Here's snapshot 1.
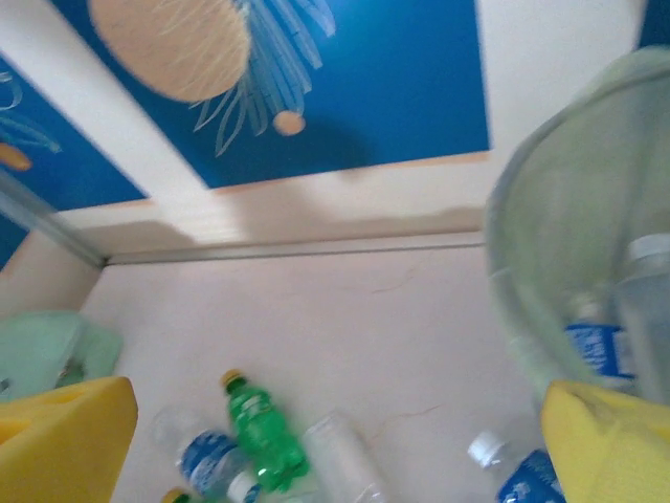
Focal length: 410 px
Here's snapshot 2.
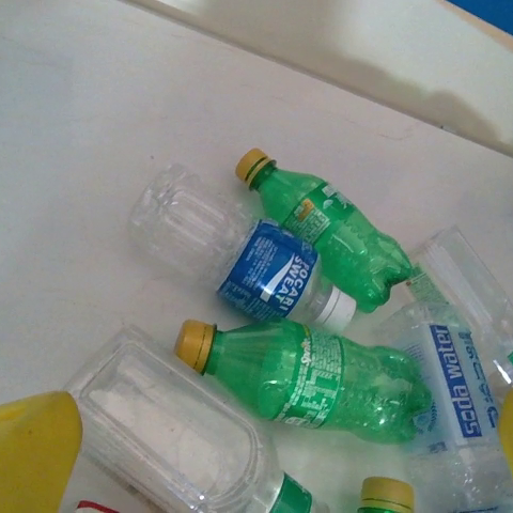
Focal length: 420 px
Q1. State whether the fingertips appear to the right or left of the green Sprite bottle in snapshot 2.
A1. left

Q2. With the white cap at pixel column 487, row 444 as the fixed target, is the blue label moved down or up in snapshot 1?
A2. down

